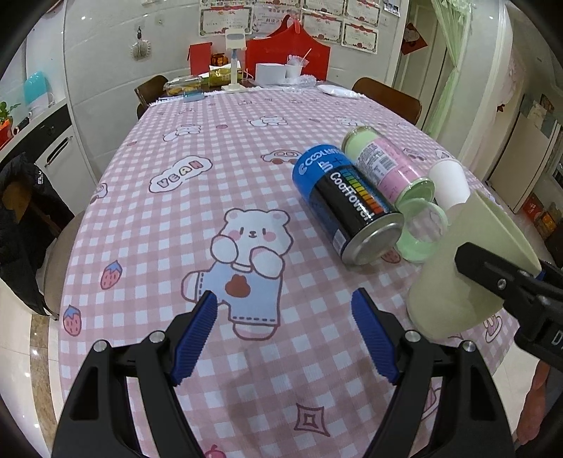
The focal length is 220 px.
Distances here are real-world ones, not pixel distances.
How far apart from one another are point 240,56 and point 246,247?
115.6cm

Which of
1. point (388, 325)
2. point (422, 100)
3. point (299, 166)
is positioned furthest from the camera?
point (422, 100)

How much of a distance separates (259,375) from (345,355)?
64mm

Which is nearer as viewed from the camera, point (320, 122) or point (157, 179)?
point (157, 179)

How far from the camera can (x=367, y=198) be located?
15.6 cm

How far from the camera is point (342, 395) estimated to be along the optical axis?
11.8cm

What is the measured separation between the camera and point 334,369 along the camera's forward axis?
0.13 m

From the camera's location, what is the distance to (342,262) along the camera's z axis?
19.4cm

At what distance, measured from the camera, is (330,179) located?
0.584 feet

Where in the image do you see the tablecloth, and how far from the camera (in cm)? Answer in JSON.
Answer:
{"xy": [176, 247], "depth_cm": 18.8}

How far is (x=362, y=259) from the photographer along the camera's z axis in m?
0.17

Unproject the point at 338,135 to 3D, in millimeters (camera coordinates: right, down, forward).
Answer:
(108, -196, 384)

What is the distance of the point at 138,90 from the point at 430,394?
91.7 cm

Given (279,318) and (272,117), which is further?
(272,117)

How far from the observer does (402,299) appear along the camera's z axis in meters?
0.17

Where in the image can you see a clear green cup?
[421,236]

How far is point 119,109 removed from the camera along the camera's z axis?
2.593ft

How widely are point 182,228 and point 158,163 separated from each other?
156 mm

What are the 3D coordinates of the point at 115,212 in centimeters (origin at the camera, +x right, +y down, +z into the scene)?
(-20.7, -2.9, 20.9)
